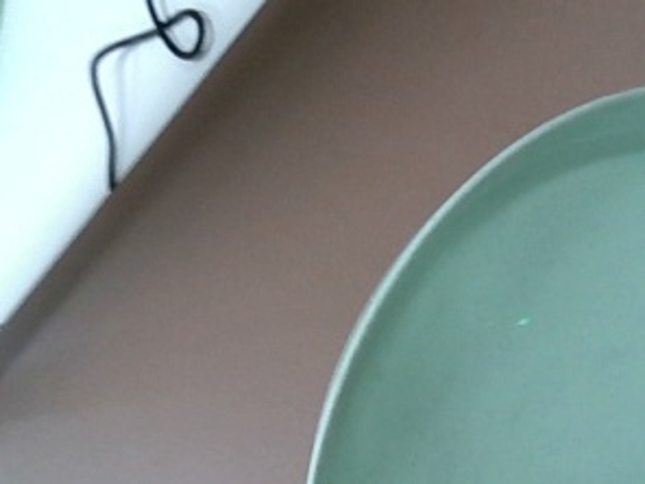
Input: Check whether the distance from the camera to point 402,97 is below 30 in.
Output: Yes
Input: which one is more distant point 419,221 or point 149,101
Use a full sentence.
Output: Between point 419,221 and point 149,101, the one lying at greater depth is point 149,101.
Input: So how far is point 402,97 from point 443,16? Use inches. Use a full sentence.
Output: The estimated distance from point 443,16 to point 402,97 is 1.9 in.
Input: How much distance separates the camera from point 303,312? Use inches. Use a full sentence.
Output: The camera depth at point 303,312 is 20.5 in.
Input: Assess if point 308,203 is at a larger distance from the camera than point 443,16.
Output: Yes
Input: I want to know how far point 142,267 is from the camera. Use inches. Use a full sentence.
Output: Point 142,267 lies at roughly 25.2 in from the camera.
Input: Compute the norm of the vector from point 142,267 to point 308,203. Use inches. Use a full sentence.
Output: Point 142,267 and point 308,203 are 7.3 in apart.
